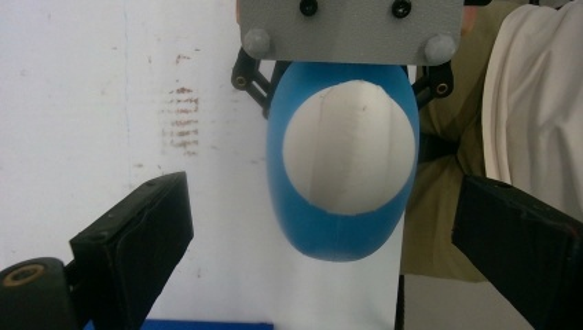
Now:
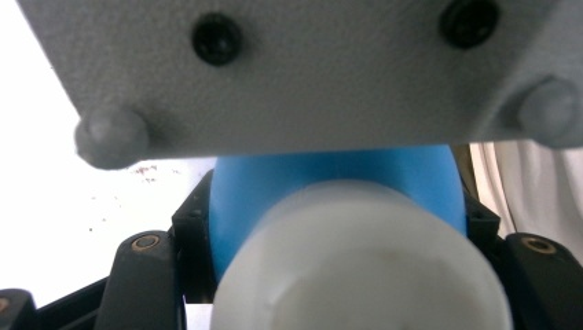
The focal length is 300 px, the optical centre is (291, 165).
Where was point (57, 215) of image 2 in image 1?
[106, 178]
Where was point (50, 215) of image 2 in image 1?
[101, 177]
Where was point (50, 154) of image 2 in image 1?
[106, 124]
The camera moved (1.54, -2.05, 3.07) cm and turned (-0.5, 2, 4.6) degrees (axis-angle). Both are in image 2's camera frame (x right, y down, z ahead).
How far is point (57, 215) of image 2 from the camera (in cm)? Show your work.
Same point in image 1: (106, 178)
Lens distortion: small
Corrected for the turn = (106, 178) rotated by (0.5, -2, -4.6) degrees = (93, 191)
Shift in x = 93 - 57 = 36 px
Pixels from centre = 93 - 291 = -198 px
Depth = (focal length * move right - pixels from centre * move ahead) / shift = (300 * 1.54 - (-198) * 3.07) / 36 = (462 - (-607.86)) / 36 = 1069.86 / 36 = 29.7 cm
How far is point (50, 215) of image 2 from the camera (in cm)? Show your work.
Same point in image 1: (101, 177)
Lens distortion: small
Corrected for the turn = (101, 177) rotated by (0.5, -2, -4.6) degrees = (88, 191)
Shift in x = 88 - 50 = 38 px
Pixels from centre = 88 - 291 = -203 px
Depth = (focal length * move right - pixels from centre * move ahead) / shift = (300 * 1.54 - (-203) * 3.07) / 38 = (462 - (-623.21)) / 38 = 1085.21 / 38 = 28.6 cm
